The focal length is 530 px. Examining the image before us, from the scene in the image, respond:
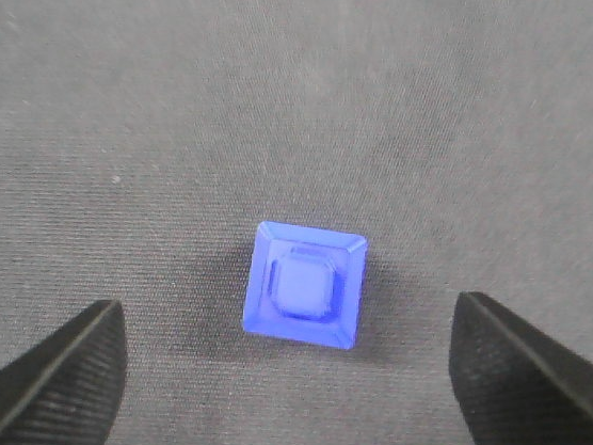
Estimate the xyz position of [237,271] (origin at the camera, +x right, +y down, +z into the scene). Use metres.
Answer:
(-0.031, 0.026, 0.276)

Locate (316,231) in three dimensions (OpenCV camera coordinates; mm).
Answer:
(8, 3, 206)

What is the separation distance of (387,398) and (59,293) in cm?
17.7

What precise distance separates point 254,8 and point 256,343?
18.4 cm

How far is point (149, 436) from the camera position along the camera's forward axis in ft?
0.881

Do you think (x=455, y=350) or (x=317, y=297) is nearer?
(x=455, y=350)

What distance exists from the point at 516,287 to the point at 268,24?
19.2 centimetres

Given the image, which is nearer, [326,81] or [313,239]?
[313,239]

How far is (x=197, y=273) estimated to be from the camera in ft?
0.909

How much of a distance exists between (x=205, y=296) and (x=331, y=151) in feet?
0.332

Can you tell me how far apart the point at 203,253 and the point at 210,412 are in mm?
79

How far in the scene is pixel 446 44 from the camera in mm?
286

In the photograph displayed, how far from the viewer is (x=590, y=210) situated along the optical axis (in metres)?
0.272

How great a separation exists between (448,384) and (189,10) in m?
0.243

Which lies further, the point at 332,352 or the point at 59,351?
the point at 332,352

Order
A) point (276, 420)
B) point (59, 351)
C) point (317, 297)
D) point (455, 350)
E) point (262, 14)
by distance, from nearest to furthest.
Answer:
point (59, 351), point (455, 350), point (317, 297), point (276, 420), point (262, 14)

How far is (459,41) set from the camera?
0.286 m

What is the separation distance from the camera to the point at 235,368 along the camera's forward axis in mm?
270

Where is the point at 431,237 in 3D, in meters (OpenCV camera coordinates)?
(0.069, 0.008, 0.273)

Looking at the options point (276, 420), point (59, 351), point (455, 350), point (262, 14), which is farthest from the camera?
point (262, 14)

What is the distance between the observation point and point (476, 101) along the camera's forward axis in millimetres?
281

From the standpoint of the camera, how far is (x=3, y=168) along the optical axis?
11.40 inches

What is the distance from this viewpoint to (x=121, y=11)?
0.979ft
